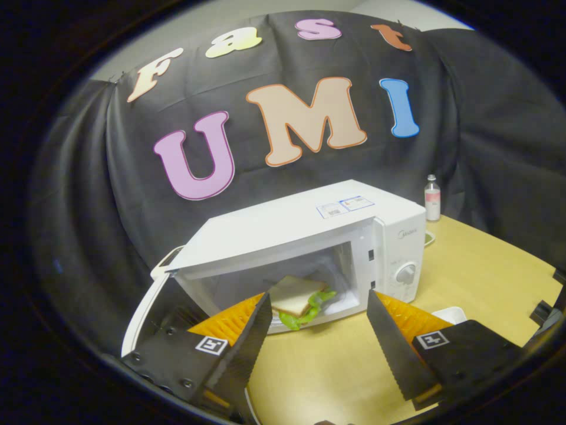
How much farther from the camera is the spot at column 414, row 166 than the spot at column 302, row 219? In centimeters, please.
31.2

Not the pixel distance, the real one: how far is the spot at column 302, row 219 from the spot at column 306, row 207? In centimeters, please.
6.6

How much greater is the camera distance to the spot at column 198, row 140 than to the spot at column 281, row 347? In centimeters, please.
25.9

